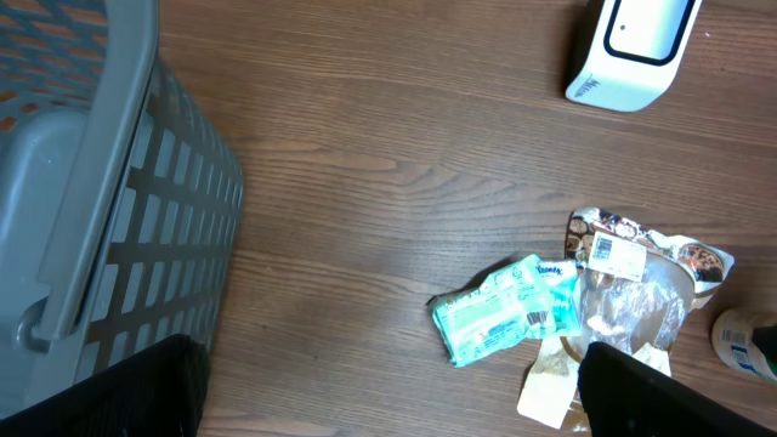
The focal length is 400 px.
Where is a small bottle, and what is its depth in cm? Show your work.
Pixel: (746, 327)
Edges: (744, 308), (744, 370)
Size in pixels = 370 - 308 = 62 px
Real size ~ 6.3 cm
Distance = focal length * real size / size in pixels = 400 * 6.3 / 62 = 40.6 cm
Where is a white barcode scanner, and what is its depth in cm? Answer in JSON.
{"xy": [635, 32], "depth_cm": 37.5}
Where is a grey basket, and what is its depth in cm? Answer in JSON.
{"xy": [123, 174], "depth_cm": 15.5}
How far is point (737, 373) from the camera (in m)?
0.42
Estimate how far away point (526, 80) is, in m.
0.44
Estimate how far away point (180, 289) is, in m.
0.27
